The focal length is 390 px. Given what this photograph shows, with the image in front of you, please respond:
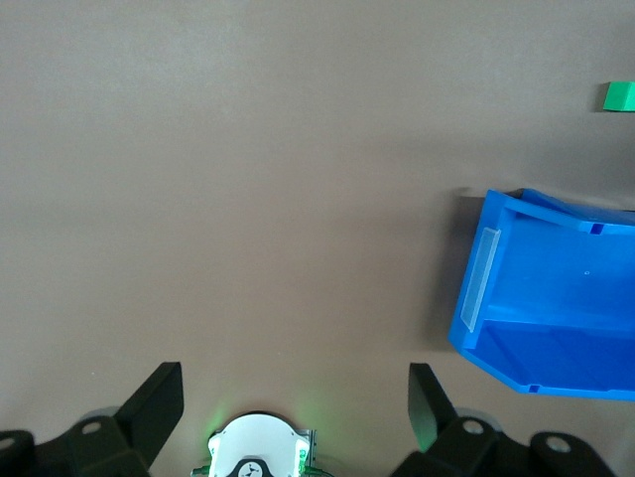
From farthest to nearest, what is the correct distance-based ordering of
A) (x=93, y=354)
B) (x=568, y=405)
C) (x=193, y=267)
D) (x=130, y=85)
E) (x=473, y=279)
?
(x=568, y=405) > (x=93, y=354) > (x=193, y=267) > (x=473, y=279) > (x=130, y=85)

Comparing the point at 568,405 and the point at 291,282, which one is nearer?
the point at 291,282

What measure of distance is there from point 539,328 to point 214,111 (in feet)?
1.966

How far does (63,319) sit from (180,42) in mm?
469

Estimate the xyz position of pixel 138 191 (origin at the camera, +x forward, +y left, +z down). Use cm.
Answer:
(54.5, 25.9, -7.3)

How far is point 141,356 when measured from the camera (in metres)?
0.647

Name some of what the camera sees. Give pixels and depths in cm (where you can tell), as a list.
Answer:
- green cube (620,96): 47.9 cm
- blue bin (496,299)

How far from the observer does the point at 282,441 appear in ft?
2.232

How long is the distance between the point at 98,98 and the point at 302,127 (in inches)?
10.59

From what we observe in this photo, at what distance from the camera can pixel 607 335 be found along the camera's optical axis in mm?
622

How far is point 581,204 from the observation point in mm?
556

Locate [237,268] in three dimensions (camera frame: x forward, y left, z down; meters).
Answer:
(0.589, 0.126, 0.040)

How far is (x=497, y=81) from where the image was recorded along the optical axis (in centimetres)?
49.5

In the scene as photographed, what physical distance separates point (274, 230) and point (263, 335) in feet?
0.607

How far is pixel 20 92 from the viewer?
1.629 ft

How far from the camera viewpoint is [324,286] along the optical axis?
60.0cm

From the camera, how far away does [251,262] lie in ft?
1.921

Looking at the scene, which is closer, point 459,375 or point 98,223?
point 98,223
